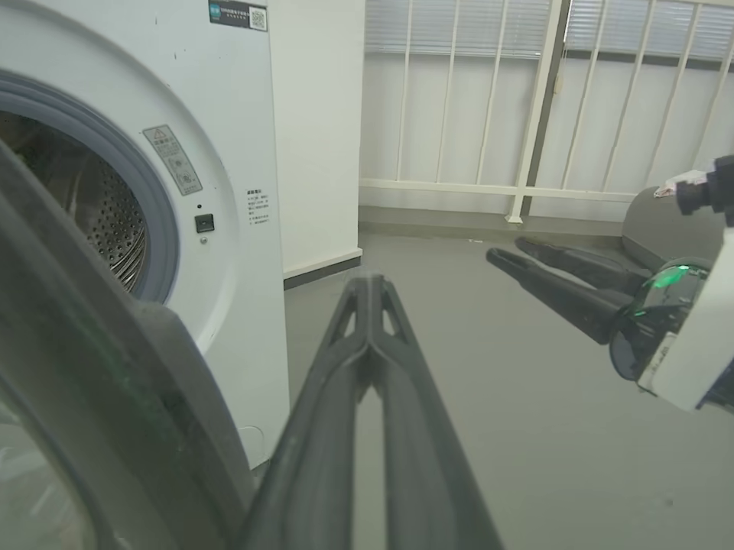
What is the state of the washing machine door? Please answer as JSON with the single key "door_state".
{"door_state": "open"}
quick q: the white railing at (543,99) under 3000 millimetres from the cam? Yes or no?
yes
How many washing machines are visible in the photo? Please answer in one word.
One
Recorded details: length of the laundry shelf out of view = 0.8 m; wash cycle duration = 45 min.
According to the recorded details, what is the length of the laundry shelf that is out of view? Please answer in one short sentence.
The length of the laundry shelf is recorded as 0.8 m.
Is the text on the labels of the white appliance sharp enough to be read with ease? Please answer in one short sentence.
No, the text on the labels is too small and blurred to be read with ease.
